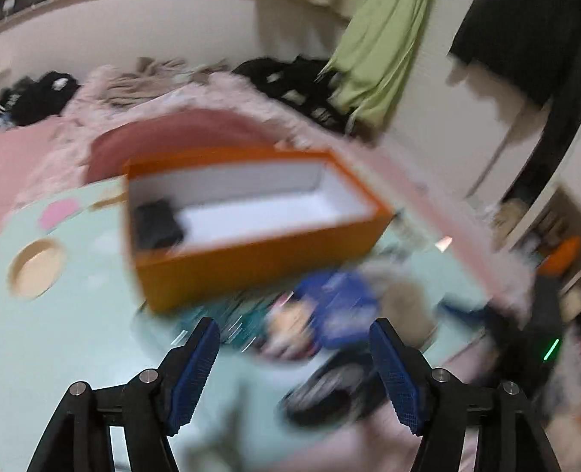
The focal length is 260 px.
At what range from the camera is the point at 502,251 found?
67.5cm

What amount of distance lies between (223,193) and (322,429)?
25.2 cm

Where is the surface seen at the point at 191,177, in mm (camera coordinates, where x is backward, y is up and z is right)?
(-256, 62, -102)

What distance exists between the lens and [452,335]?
24.1cm

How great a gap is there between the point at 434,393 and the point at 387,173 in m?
0.982

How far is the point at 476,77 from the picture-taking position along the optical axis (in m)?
0.661

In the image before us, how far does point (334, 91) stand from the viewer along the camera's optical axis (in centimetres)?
113.2

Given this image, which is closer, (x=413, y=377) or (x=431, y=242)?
(x=413, y=377)

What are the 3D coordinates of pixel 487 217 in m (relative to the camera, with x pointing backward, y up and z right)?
(-0.733, 0.079, 0.684)

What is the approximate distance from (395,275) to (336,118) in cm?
108.5

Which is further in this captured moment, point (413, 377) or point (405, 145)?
point (405, 145)

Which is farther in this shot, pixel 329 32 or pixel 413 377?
pixel 329 32

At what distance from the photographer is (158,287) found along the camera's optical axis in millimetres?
164

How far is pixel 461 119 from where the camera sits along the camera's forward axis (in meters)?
0.768

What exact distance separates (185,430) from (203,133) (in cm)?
37.6

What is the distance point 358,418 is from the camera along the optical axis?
0.518 ft

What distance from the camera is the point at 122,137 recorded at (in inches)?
13.11

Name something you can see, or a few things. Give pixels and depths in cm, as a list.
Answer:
- orange box (251,225): 28.5 cm
